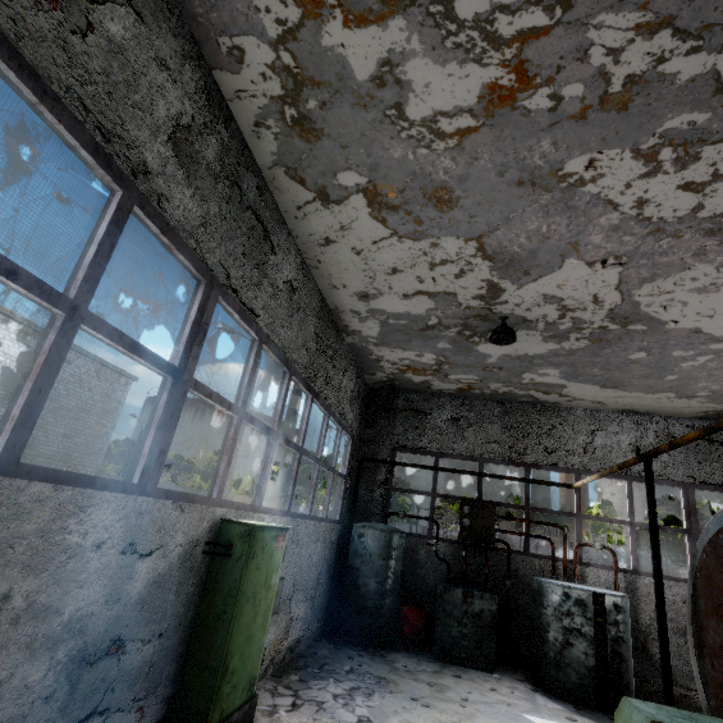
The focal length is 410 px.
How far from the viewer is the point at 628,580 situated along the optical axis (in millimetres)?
10245

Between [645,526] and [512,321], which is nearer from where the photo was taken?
[512,321]

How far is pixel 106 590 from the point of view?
11.6 ft

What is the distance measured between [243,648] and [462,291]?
20.9ft

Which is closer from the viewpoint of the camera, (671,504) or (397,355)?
(397,355)

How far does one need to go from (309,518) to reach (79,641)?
5.63 meters

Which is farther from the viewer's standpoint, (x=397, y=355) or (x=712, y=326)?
(x=397, y=355)

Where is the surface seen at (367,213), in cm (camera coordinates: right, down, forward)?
(10, -217, 603)

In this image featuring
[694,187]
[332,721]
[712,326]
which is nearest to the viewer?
[694,187]

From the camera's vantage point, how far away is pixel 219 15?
394 cm

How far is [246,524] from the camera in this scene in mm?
5127

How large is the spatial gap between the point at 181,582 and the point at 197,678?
1.12 metres

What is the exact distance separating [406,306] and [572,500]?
242 feet

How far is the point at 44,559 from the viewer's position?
2.96 metres

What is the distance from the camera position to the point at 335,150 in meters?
5.12

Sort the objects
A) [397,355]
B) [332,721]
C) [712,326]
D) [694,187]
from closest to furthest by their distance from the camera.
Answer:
[694,187]
[332,721]
[712,326]
[397,355]

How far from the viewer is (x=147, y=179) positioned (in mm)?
3684

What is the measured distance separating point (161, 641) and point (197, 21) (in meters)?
6.25

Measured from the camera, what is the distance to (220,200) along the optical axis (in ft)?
15.6

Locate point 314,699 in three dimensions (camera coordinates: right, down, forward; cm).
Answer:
(-74, 530, 633)

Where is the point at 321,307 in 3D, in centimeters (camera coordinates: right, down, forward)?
(-81, -110, 840)

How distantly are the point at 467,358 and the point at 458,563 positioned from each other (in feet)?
18.6

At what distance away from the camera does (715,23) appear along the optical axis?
3386 mm
